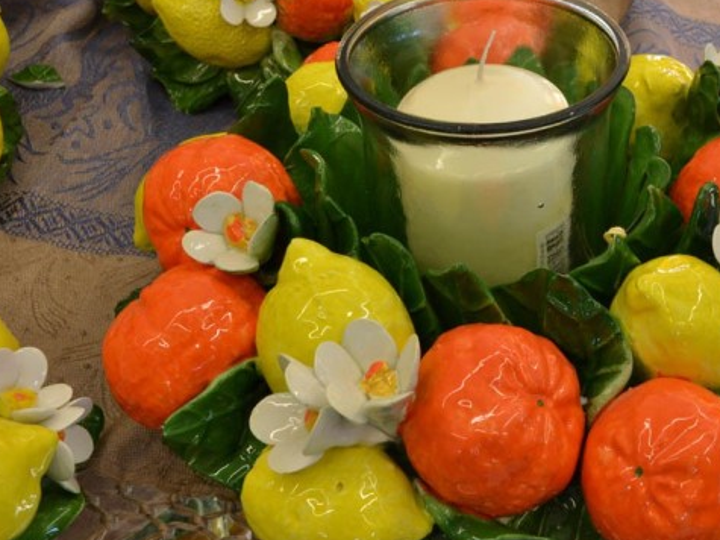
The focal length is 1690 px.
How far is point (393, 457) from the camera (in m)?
0.692
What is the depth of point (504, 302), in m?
0.724
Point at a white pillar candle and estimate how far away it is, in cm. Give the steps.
Location: (487, 176)
Opposite edges: (473, 64), (497, 284)
Apparent size = √((497 − 473)² + (284 − 64)²) = 221 px
True size ≈ 9.5 cm
Depth = focal length × true size ÷ apparent size = 1690 × 9.5 ÷ 221 = 72.6 cm
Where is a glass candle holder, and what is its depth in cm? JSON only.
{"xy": [487, 120], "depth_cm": 71.7}
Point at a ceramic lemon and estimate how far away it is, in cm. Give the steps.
Location: (337, 511)
Opposite edges: (244, 505), (432, 521)
Apparent size = √((432 − 244)² + (521 − 505)²) = 189 px
True size ≈ 7.5 cm
Depth = focal length × true size ÷ apparent size = 1690 × 7.5 ÷ 189 = 67.1 cm
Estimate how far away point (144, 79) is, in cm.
102.0
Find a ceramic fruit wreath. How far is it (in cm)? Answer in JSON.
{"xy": [472, 361], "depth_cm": 67.0}
